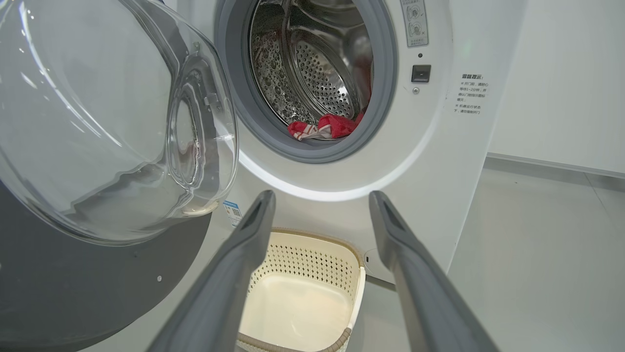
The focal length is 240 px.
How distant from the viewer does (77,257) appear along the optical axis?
0.600 feet

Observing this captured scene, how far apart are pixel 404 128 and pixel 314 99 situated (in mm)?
428

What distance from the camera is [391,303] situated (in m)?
0.480

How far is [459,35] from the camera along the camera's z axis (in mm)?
234

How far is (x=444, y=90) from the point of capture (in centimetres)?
27.2

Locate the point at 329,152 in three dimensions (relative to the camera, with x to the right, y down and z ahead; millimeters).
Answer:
(31, -37, 401)

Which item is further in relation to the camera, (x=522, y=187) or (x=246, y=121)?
(x=522, y=187)

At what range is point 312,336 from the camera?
44.1 centimetres

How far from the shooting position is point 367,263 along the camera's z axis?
490mm

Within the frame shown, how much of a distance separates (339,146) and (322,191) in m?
0.109

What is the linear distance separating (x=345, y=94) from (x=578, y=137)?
0.682 meters

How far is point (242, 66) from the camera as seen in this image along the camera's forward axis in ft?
1.452

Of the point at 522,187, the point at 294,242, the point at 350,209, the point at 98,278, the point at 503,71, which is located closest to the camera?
the point at 98,278

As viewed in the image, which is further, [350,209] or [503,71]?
[350,209]

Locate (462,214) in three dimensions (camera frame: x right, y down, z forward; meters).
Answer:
(0.213, 0.056, 0.336)

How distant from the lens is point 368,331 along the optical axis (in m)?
0.442

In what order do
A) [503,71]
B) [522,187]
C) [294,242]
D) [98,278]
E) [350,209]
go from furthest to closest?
[522,187], [294,242], [350,209], [503,71], [98,278]

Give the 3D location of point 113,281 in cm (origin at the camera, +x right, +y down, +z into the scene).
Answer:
(-18.0, 9.7, 21.1)

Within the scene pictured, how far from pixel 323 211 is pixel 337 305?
0.197 m

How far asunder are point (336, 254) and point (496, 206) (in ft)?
1.753

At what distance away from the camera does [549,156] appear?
2.339 ft

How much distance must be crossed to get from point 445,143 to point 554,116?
0.648 meters
